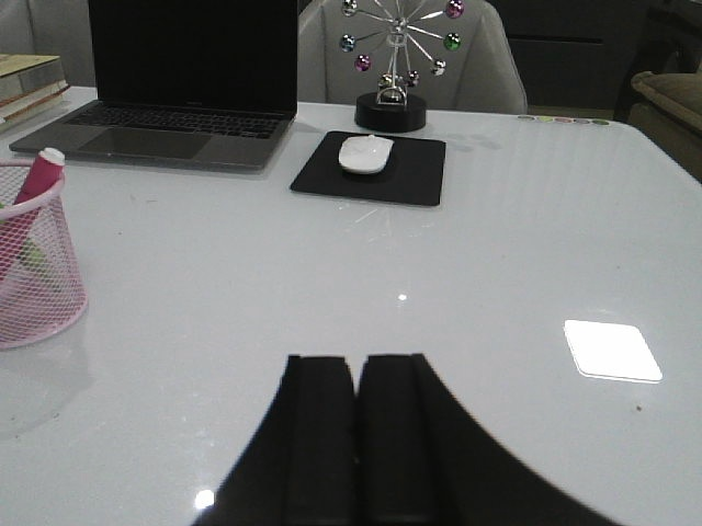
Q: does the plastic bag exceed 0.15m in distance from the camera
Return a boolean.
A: Not in frame.
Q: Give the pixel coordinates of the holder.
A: (x=38, y=264)
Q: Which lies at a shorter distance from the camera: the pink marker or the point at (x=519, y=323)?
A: pink marker
